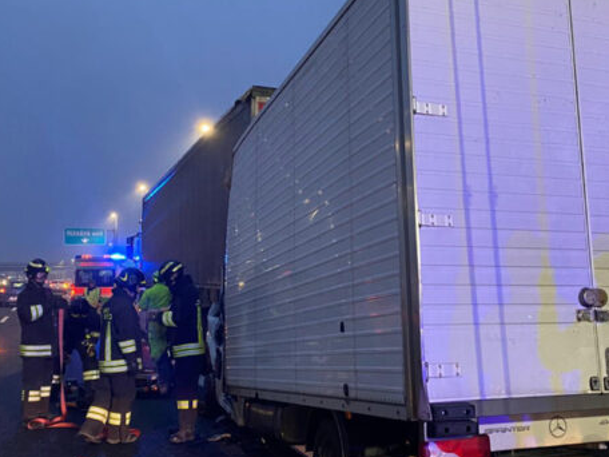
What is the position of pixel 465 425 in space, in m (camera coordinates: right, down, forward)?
(0.79, 0.97, 3.31)

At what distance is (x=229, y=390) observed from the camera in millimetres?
7153

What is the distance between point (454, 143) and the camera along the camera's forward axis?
12.0ft

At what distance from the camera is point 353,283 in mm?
4090

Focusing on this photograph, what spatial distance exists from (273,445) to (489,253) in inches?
165

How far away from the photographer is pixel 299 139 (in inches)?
211

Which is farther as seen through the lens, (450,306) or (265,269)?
(265,269)

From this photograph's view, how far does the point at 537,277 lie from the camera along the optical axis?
3.62 meters

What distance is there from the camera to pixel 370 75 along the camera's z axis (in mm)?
4018

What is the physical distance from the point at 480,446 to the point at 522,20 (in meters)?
2.42

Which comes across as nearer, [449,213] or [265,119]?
[449,213]

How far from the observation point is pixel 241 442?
716 cm

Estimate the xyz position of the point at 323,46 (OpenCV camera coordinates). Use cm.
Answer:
(14, -131, 490)

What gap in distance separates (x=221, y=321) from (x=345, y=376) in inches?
159

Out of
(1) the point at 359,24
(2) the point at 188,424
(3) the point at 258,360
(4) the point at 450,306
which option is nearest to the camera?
(4) the point at 450,306

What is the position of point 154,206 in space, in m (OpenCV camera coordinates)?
(-3.62, -0.54, 16.88)

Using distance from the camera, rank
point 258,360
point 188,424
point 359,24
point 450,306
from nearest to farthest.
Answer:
1. point 450,306
2. point 359,24
3. point 258,360
4. point 188,424

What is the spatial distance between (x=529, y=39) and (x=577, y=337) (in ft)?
5.69

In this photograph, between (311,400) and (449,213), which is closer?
(449,213)

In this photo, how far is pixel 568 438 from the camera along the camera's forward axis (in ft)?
12.0

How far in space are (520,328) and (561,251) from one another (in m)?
0.51

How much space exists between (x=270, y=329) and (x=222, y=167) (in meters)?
4.39

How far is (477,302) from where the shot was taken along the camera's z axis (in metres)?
3.49
